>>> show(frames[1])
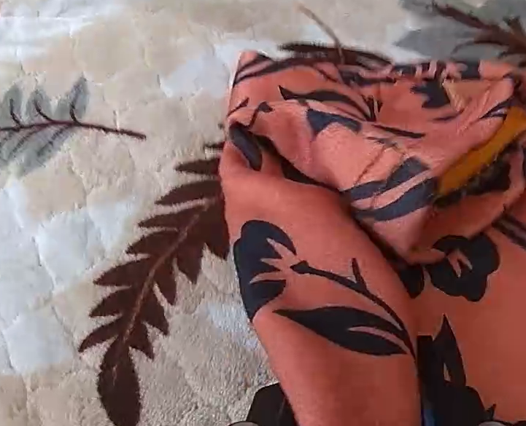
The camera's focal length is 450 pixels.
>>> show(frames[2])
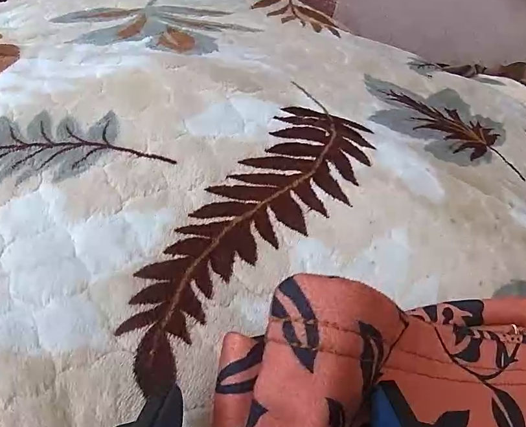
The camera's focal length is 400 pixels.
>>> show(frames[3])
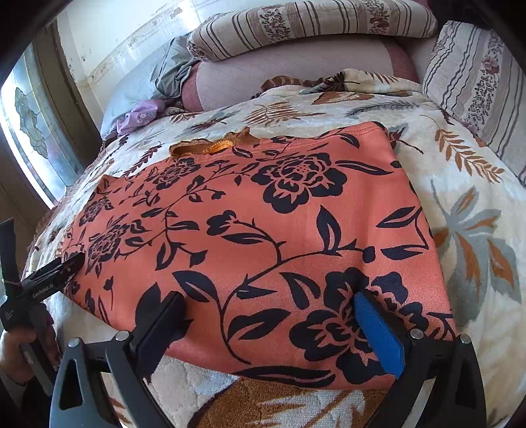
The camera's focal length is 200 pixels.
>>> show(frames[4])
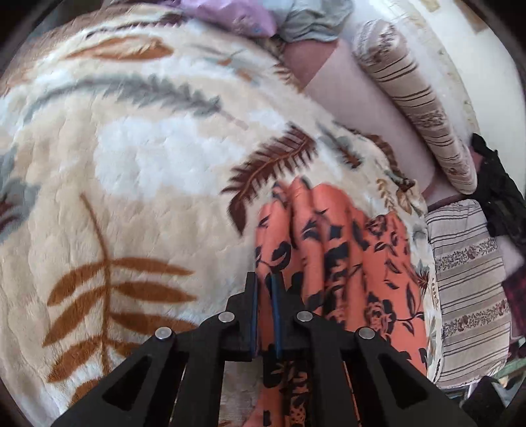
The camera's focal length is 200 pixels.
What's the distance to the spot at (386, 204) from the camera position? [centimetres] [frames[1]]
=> approx. 13.8 cm
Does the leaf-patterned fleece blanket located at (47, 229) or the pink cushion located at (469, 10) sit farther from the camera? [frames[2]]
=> the pink cushion
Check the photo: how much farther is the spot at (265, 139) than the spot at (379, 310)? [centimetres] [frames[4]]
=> approx. 7.1 cm
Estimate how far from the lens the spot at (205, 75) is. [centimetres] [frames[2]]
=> approx. 25.3 cm
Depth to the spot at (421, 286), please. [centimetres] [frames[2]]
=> approx. 18.7 cm
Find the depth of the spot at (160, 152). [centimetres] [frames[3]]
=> approx. 38.4 cm
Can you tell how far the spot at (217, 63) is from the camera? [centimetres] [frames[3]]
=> approx. 47.2 cm
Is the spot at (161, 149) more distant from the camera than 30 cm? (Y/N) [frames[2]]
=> N
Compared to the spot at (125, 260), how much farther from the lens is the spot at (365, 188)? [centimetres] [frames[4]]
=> approx. 24.6 cm
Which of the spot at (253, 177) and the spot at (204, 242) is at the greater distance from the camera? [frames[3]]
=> the spot at (253, 177)
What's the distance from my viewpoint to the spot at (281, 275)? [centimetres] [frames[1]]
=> approx. 11.6 cm
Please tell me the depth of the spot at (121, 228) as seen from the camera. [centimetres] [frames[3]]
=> approx. 18.0 cm
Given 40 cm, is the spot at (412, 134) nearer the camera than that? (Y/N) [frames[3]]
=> Y
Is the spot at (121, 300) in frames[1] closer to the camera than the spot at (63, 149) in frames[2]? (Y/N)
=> Y
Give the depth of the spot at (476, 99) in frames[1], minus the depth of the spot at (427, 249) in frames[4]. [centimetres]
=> -31.2 cm
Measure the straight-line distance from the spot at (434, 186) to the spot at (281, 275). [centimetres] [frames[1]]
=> approx. 5.9 cm
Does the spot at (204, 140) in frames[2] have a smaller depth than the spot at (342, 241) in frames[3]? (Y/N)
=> N
